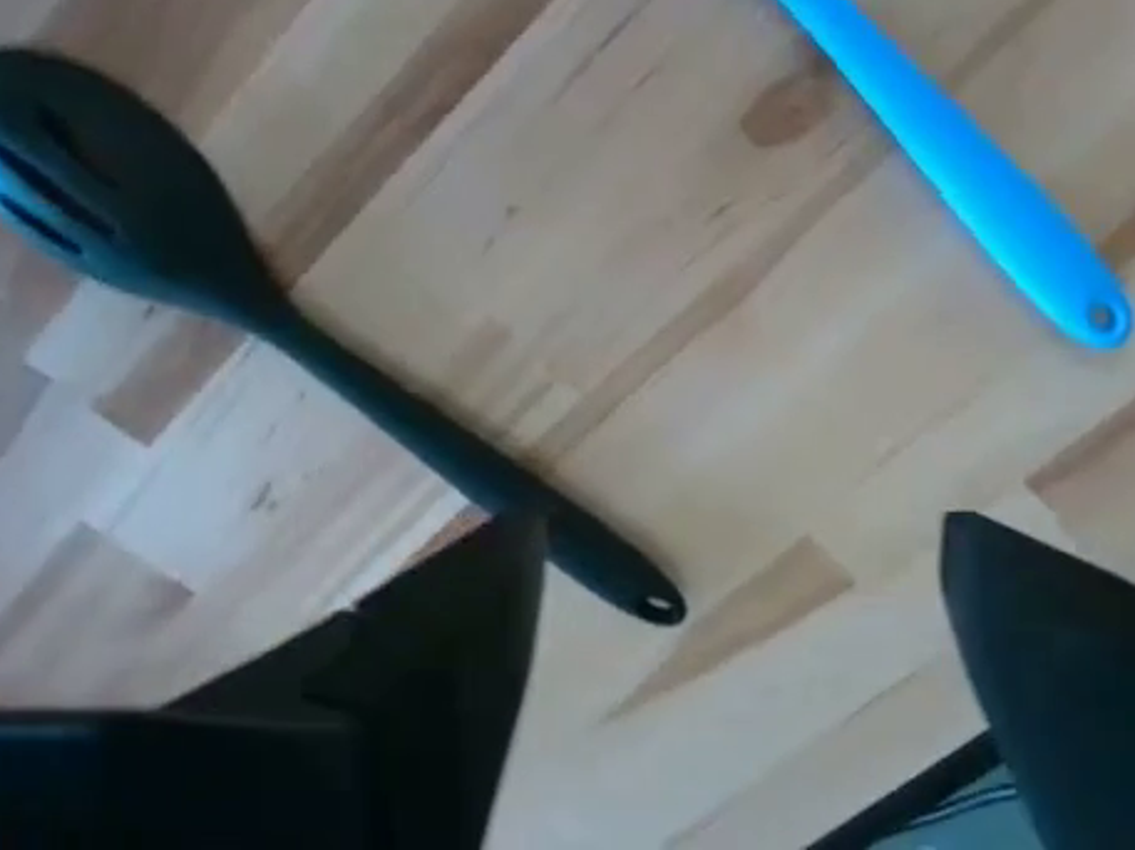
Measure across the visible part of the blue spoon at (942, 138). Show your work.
Actual size ≈ 1.9 cm
Edge pixels: (915, 163), (968, 115)
Size in the image = √((968 − 915)² + (163 − 115)²) = 72 px
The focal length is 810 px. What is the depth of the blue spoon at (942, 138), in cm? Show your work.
Distance = focal length × actual size / size in the image = 810 × 1.9 / 72 = 21.4 cm
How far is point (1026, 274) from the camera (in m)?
0.24
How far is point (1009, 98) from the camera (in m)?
0.23
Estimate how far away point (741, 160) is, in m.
0.23
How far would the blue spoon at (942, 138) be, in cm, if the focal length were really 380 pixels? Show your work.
Distance = focal length × actual size / size in the image = 380 × 1.9 / 72 = 10.0 cm
